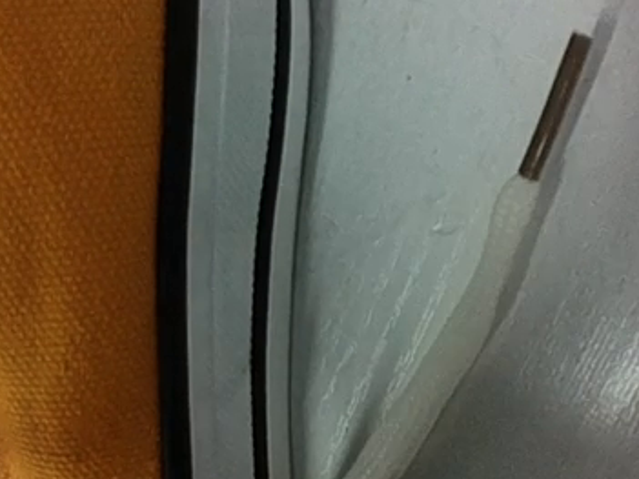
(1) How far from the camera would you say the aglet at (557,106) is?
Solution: Along the camera's viewing axis, the aglet at (557,106) is 74 millimeters out.
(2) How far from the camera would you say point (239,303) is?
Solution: Along the camera's viewing axis, point (239,303) is 84 millimeters out.
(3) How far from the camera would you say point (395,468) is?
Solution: Along the camera's viewing axis, point (395,468) is 89 millimeters out.
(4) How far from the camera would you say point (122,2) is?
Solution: Along the camera's viewing axis, point (122,2) is 66 millimeters out.
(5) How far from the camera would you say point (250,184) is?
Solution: Along the camera's viewing axis, point (250,184) is 84 millimeters out.
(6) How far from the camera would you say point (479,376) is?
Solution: Along the camera's viewing axis, point (479,376) is 82 millimeters out.
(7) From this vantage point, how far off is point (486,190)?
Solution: Point (486,190) is at a depth of 80 millimeters.
